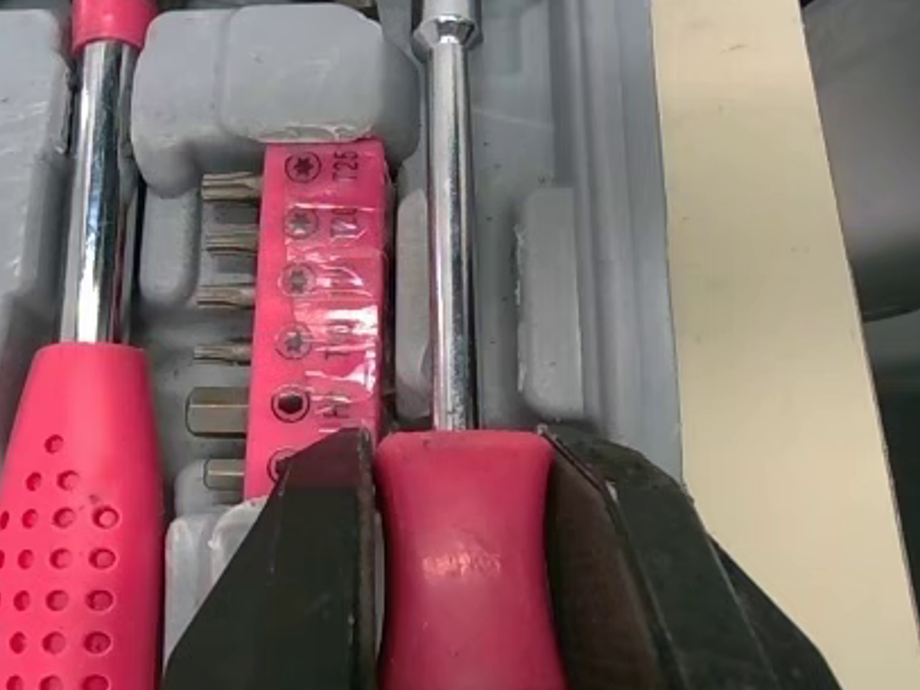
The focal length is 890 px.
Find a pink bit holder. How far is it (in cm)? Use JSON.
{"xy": [319, 290], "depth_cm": 10.9}
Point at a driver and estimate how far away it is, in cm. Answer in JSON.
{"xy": [444, 166], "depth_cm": 11.3}
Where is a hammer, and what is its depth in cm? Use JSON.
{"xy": [84, 507], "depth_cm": 10.3}
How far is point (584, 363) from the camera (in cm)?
10.9
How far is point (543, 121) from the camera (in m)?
0.120
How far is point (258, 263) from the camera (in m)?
0.111
